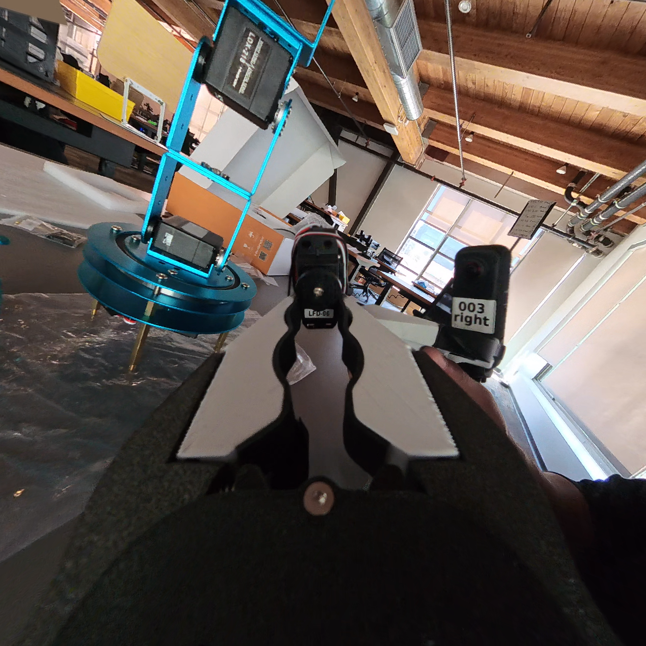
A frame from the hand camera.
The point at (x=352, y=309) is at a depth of 11.9cm.
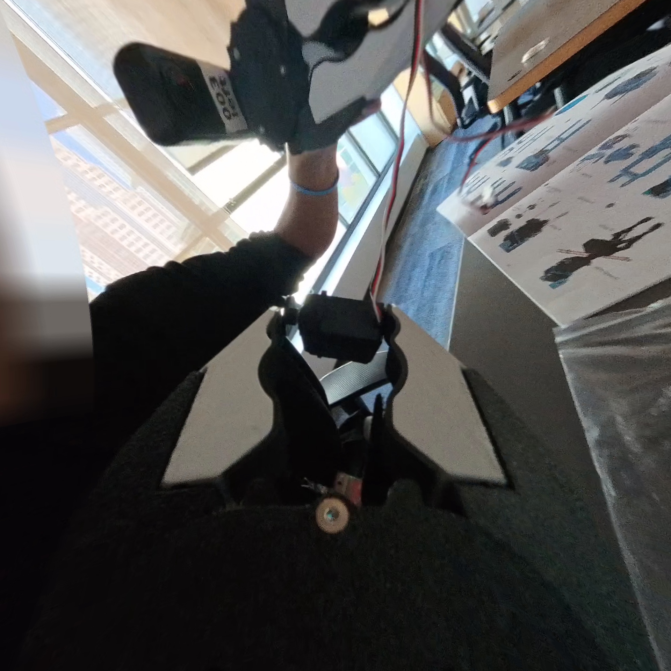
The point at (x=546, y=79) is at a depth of 91.6cm.
